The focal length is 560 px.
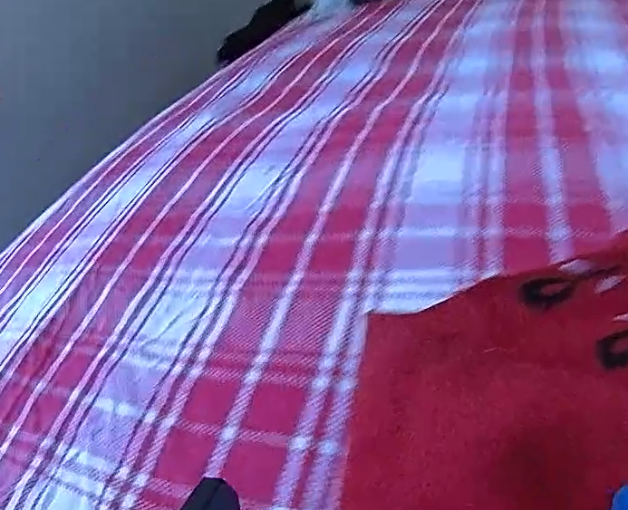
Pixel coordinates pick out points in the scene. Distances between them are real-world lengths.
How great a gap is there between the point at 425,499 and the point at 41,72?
5.405ft

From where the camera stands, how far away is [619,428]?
19.3 centimetres

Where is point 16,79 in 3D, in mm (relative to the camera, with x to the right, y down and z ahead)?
(-863, -518, 1373)

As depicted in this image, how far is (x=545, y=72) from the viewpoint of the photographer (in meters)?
0.566

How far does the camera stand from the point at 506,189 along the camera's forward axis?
37.4cm

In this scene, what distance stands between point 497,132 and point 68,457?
1.344 ft

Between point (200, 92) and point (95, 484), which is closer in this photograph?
point (95, 484)

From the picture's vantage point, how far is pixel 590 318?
250 millimetres

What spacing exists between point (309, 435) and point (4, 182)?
4.777 ft

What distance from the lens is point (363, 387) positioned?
0.847 feet

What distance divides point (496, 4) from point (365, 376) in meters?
0.905

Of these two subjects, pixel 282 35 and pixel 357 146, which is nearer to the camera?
pixel 357 146

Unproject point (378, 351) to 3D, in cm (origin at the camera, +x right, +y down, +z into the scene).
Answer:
(3.2, 4.8, 27.5)

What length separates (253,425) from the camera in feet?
0.858

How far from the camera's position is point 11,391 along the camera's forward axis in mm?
345

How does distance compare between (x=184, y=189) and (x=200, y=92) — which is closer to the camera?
(x=184, y=189)

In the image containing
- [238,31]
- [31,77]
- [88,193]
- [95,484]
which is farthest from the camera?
[238,31]

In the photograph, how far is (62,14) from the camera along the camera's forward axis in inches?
57.95

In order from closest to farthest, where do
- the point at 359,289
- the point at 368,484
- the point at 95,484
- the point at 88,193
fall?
1. the point at 368,484
2. the point at 95,484
3. the point at 359,289
4. the point at 88,193

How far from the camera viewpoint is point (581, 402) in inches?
8.25

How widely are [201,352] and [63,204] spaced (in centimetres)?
40.7

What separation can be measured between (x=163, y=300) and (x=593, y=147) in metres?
0.346

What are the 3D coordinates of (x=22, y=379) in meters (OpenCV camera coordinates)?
(-0.214, 0.079, 0.354)
